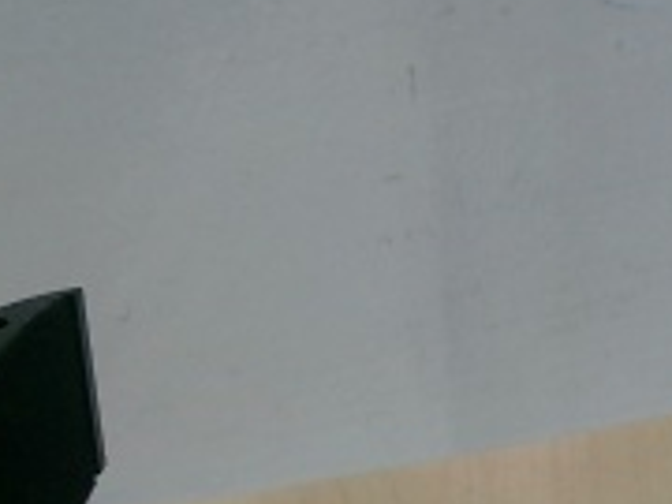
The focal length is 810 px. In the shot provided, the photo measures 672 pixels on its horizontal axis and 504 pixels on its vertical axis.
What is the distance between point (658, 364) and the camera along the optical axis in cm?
39.3

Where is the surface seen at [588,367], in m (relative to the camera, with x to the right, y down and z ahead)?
(0.124, 0.057, 0.392)

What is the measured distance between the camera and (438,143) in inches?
13.68

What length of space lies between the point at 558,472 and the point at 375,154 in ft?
0.678

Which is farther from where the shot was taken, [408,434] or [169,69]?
[408,434]

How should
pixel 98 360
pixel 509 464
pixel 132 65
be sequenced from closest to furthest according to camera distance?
pixel 132 65 → pixel 98 360 → pixel 509 464

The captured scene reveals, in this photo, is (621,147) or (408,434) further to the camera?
(408,434)

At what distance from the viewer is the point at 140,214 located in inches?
13.89

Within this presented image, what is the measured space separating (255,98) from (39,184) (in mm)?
98

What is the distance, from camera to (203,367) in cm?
38.1

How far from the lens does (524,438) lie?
15.95 inches

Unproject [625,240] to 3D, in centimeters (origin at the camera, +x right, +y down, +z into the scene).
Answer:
(13.4, -0.5, 36.8)

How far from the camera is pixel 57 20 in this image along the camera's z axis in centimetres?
32.3

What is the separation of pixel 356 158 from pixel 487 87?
63 millimetres

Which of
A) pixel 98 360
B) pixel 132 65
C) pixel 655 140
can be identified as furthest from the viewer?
pixel 98 360

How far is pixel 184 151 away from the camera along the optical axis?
1.126 ft

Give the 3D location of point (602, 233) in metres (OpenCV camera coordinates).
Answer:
(0.123, -0.009, 0.366)

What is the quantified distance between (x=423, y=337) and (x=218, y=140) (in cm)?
13.1

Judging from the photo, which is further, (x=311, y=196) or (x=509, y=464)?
(x=509, y=464)

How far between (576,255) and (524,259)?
2.5cm

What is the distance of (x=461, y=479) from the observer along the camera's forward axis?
42.8cm

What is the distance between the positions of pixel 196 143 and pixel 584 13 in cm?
16.9

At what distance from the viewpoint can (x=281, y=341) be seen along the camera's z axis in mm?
378
